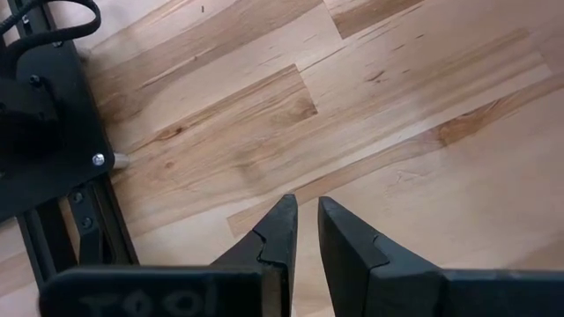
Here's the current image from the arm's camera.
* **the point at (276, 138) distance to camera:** 22 cm
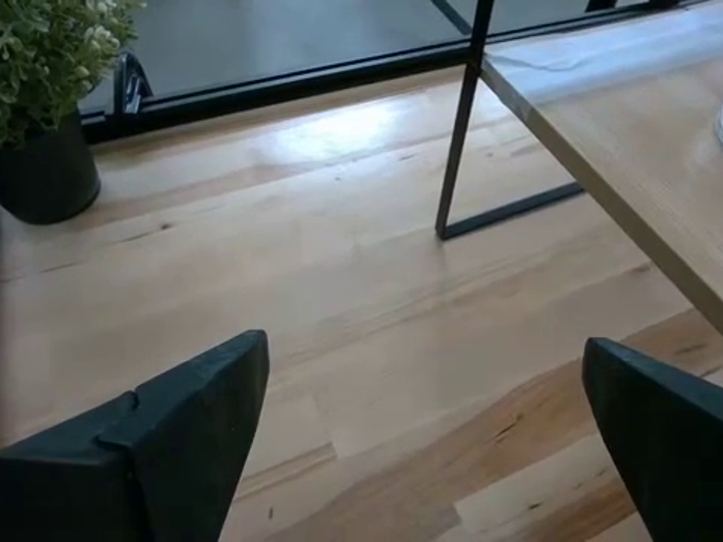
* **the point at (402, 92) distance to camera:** 47 cm
